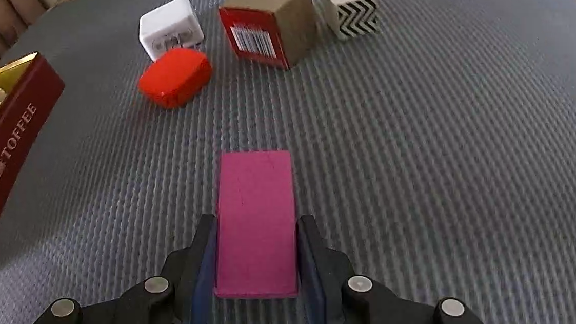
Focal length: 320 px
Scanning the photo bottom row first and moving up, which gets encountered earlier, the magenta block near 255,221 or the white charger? the magenta block
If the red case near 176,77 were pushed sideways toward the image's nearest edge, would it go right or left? left
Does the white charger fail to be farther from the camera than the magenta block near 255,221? no
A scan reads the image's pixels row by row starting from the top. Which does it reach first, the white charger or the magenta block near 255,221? the white charger
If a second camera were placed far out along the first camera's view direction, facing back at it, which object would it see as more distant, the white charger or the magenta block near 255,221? the magenta block
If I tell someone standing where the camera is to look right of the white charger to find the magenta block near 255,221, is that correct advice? yes
